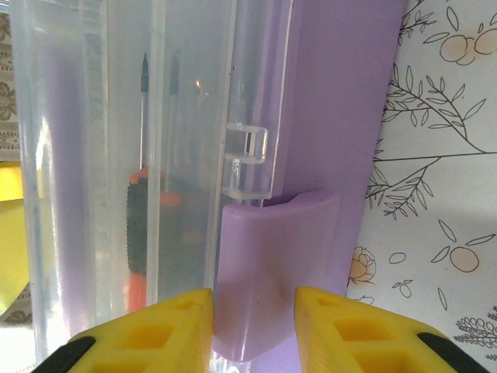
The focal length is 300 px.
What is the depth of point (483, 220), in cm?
10.5
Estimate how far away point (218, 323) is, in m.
0.086
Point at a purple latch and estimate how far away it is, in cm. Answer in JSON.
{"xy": [272, 249], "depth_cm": 8.3}
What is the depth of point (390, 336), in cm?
6.3
